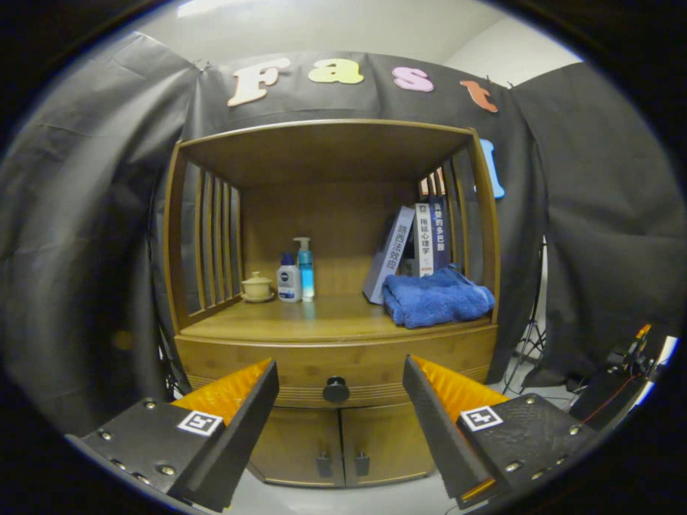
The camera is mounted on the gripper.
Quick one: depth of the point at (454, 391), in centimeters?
Its depth is about 9.0 cm.
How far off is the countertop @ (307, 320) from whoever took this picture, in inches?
16.6 in from the camera.
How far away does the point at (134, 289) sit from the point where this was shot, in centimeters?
Depth: 54.1 cm.
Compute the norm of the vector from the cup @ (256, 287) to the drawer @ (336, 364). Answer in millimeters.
About 342 mm.
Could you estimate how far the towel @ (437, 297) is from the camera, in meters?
0.343 m or so.
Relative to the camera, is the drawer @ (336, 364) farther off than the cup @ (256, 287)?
no
